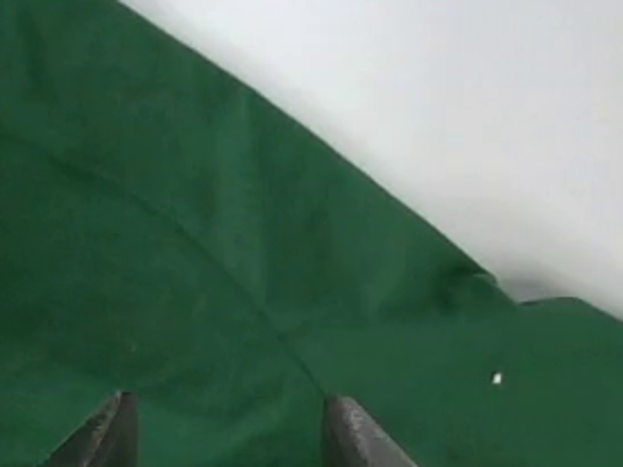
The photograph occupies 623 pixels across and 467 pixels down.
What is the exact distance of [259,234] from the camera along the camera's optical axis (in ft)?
1.106

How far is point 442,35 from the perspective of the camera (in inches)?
15.14

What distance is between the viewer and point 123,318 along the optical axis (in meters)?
0.316

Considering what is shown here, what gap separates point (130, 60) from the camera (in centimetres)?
32.4

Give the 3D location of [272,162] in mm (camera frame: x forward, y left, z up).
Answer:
(342, 15, 27)

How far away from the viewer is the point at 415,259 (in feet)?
1.176

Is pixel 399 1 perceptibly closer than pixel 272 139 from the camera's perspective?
No

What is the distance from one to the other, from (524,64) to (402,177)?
79mm

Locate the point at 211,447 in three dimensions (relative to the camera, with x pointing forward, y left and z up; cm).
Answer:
(32.0, 3.7, -7.9)

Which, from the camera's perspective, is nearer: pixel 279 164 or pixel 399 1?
pixel 279 164

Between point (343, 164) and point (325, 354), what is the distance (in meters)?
0.075

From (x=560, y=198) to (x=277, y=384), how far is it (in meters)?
0.158

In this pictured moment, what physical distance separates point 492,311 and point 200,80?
0.496 ft

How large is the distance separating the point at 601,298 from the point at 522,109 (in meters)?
0.091

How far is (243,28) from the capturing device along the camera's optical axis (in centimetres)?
35.0

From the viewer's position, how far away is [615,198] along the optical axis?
413mm

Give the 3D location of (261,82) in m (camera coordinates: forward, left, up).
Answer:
(0.352, 0.020, 0.058)

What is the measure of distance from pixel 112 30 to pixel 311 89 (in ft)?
0.271

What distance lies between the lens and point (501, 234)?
1.277 feet

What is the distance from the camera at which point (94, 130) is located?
1.040 ft
